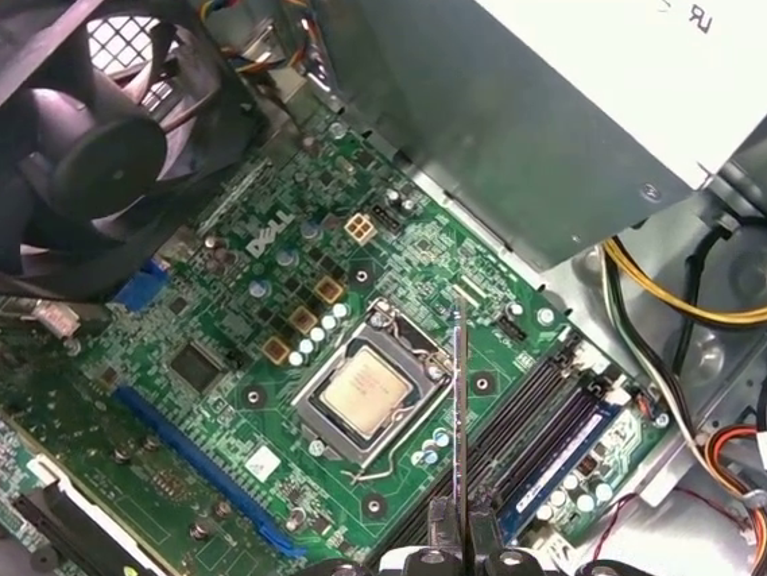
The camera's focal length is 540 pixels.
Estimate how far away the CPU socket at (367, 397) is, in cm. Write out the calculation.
Real size ≈ 6.7 cm
Endpoints: (327, 446), (422, 334)
Size in pixels = √((422 - 327)² + (446 - 334)²) = 147 px
Depth = focal length × real size / size in pixels = 540 × 6.7 / 147 = 24.6 cm
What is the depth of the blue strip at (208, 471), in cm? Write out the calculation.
Real size ≈ 10.9 cm
Endpoints: (120, 387), (297, 555)
Size in pixels = √((297 - 120)² + (555 - 387)²) = 244 px
Depth = focal length × real size / size in pixels = 540 × 10.9 / 244 = 24.1 cm
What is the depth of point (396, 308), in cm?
25.0
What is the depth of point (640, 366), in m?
0.26
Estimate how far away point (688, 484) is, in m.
0.26
